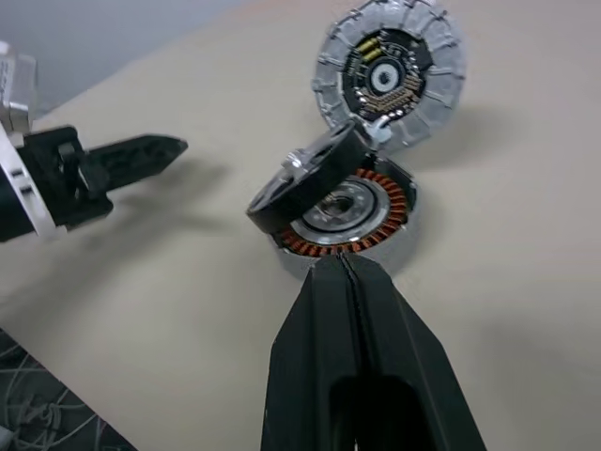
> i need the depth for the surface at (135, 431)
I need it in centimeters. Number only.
18
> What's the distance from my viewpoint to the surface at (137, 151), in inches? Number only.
10
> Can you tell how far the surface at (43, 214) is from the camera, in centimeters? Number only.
20
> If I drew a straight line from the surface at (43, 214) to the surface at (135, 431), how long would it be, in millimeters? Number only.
126
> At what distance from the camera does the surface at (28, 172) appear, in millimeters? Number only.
202
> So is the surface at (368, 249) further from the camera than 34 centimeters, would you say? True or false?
false
